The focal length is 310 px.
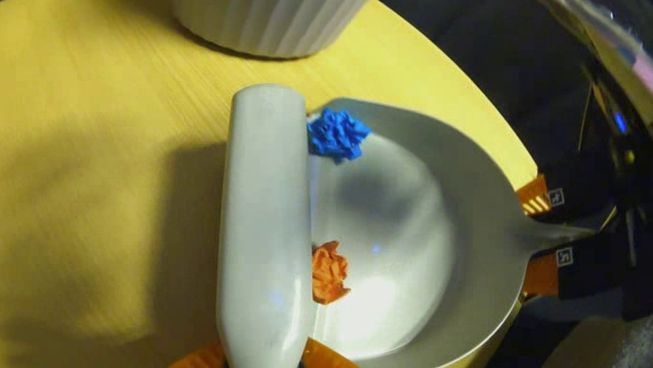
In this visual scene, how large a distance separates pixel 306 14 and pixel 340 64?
10.2 cm

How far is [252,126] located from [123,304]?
0.444 ft

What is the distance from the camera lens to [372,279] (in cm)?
21.2

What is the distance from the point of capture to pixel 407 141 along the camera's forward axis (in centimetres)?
24.5

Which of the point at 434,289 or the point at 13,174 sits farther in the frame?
the point at 434,289

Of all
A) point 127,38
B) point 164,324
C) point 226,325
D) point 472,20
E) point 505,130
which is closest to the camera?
point 226,325

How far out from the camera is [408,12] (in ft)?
2.123

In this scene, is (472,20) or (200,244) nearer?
(200,244)

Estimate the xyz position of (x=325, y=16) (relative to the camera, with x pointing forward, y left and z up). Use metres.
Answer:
(0.200, -0.007, 0.144)

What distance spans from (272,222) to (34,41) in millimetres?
286

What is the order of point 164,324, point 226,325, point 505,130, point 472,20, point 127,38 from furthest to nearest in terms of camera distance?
1. point 472,20
2. point 505,130
3. point 127,38
4. point 164,324
5. point 226,325

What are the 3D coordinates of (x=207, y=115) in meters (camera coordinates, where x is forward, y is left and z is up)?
(0.200, 0.083, 0.057)

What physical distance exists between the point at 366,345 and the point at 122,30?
1.160ft

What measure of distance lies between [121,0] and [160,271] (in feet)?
0.986

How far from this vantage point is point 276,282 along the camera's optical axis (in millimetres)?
104

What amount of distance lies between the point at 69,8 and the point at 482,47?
0.814 m

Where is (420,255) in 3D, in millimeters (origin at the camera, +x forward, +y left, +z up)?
(235, -79, -63)

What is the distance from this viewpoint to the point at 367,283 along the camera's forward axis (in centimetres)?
20.9

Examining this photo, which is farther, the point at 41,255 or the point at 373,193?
the point at 373,193

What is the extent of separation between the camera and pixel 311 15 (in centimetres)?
19.5

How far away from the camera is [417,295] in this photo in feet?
0.726

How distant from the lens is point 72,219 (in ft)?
0.434

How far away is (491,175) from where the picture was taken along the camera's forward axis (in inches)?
9.02
